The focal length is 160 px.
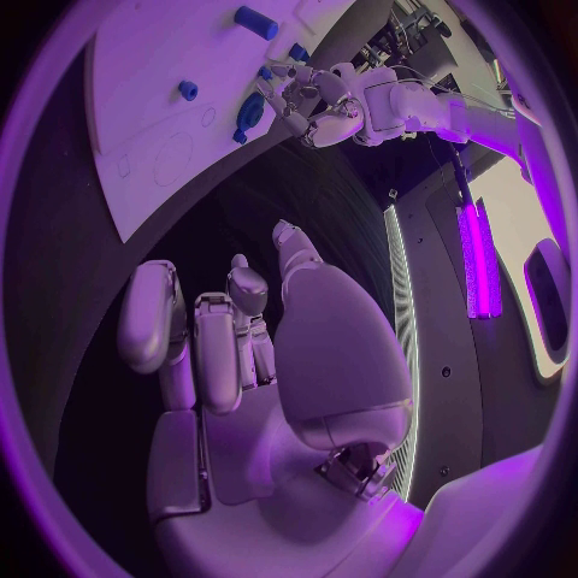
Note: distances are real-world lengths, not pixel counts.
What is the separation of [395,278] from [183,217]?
8.472ft

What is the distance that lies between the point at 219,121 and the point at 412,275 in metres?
2.53

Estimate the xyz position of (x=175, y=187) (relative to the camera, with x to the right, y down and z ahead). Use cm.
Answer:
(-16.1, -11.9, 18.8)

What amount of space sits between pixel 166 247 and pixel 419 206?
324.1 centimetres

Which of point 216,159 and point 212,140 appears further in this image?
point 216,159

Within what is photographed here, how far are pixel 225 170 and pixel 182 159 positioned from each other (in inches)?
8.08

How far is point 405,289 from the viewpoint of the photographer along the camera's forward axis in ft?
6.19

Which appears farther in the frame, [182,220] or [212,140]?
[182,220]

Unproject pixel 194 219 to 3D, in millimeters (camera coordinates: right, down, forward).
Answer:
(-197, -120, 308)

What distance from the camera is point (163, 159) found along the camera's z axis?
0.13 metres

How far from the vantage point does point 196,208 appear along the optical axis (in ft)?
1.02

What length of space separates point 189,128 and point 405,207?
11.003ft

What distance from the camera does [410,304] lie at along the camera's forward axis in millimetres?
1763

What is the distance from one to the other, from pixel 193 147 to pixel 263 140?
0.33m

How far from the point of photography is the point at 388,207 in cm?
272.5

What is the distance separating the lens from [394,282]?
2.08m

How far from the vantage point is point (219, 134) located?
198 mm

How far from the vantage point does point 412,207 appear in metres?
2.18

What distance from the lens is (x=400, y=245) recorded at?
2.21 metres

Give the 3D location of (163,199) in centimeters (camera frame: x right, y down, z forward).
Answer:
(-17.2, -10.1, 17.8)
